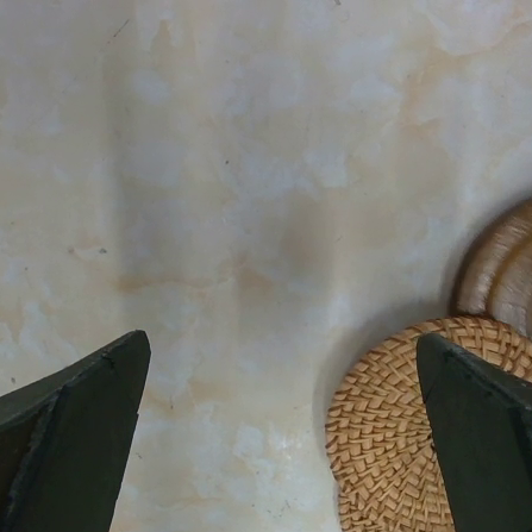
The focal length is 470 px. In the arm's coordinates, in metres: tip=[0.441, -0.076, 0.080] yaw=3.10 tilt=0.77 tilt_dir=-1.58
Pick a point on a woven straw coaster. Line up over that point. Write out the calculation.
Woven straw coaster: at (396, 523)
Going straight down, the gripper lands at: (288, 315)
Gap right in the image ≈ 0.049 m
Gap up in the image ≈ -0.095 m
Image right, in the arm's axes = (cos(yaw), sin(yaw)) = (cos(3.10), sin(3.10)) = (-0.999, 0.042)
Image up, in the arm's axes = (-sin(yaw), cos(yaw)) = (-0.042, -0.999)
Move = gap right · image right + gap up · image up = 0.049 · (-0.999, 0.042) + (-0.095) · (-0.042, -0.999) = (-0.045, 0.097) m
New position = tip + move = (0.441, -0.076) + (-0.045, 0.097) = (0.396, 0.021) m
Length of the move = √((-0.045)² + 0.097²) = 0.107 m
Already lined up (within 0.02 m)? 0.107 ≥ 0.02, so no
